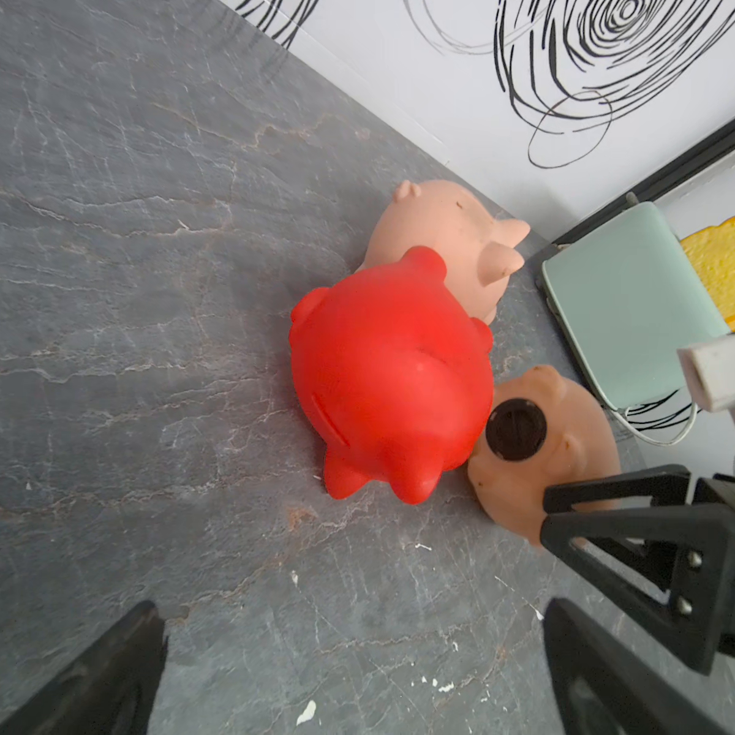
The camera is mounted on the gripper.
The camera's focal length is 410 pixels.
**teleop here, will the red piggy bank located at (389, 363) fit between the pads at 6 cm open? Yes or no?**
no

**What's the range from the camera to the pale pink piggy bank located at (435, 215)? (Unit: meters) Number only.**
0.286

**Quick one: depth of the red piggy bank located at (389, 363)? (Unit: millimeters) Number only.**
191

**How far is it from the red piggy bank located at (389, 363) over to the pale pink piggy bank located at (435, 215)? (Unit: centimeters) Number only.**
14.3

